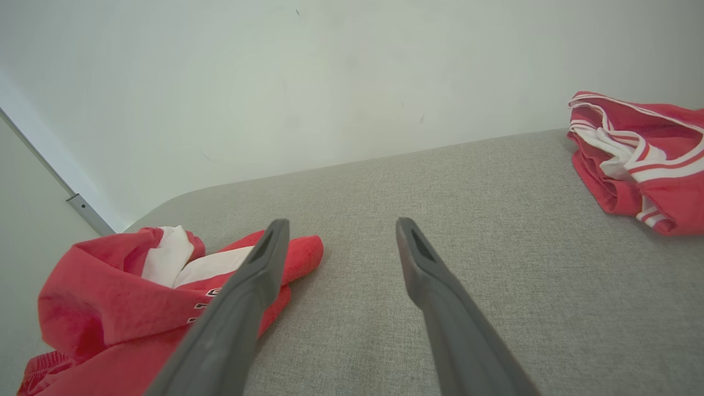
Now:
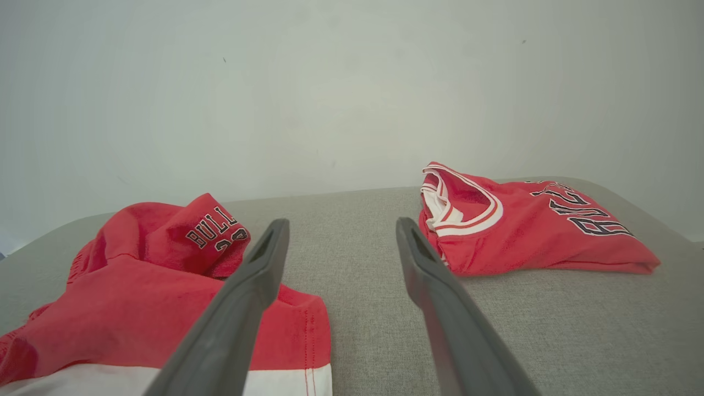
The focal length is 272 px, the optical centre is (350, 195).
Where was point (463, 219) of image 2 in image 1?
[668, 157]
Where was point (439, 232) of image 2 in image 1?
[637, 175]
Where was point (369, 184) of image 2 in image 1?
[466, 138]
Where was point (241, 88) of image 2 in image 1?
[317, 41]
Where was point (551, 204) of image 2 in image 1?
out of view
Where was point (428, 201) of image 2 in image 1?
[589, 140]
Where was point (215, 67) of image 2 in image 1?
[289, 22]
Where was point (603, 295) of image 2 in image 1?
out of view
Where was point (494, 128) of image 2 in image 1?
[641, 50]
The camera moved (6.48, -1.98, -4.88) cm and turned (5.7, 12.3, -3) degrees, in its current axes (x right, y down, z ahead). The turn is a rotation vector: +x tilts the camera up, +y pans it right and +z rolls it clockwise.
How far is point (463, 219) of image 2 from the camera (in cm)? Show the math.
Match in image 1: (668, 157)
Lens distortion: too large to triangulate
Estimated depth ≈ 26.8 cm
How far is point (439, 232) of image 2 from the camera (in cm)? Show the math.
Match in image 1: (637, 175)
Lens distortion: too large to triangulate
Estimated depth ≈ 25.4 cm
